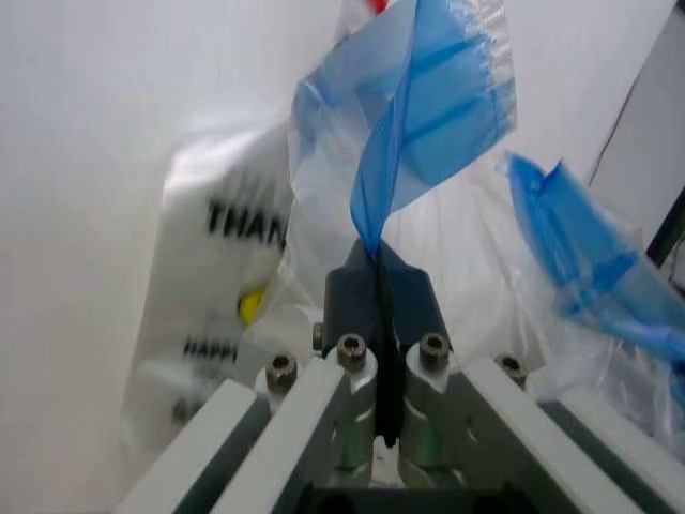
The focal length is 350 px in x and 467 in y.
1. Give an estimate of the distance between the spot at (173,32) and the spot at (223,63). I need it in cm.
5.0 cm
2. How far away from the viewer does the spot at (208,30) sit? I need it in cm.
Close to 35.6 cm.
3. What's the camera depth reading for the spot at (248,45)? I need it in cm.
I'd estimate 37.4 cm.
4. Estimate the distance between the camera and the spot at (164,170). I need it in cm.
Close to 38.2 cm.
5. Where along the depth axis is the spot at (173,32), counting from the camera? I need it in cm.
34.6 cm from the camera.
